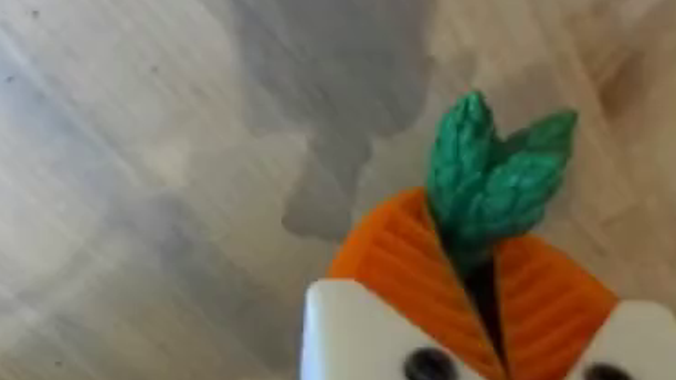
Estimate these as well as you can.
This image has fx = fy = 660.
Judging by eye, the spot at pixel (19, 161) is 0.205 m from the camera.
The z-distance from the camera to the spot at pixel (435, 61) is 0.231 m.
The spot at pixel (39, 322) lies at roughly 0.226 m from the camera.
The z-distance from the camera to the spot at pixel (88, 342) is 0.234 m.
The distance from the camera to the spot at pixel (508, 86) comes out to 0.242 m.
The spot at pixel (459, 57) sits 0.233 m from the camera.
The spot at pixel (243, 362) lies at roughly 0.255 m from the camera.
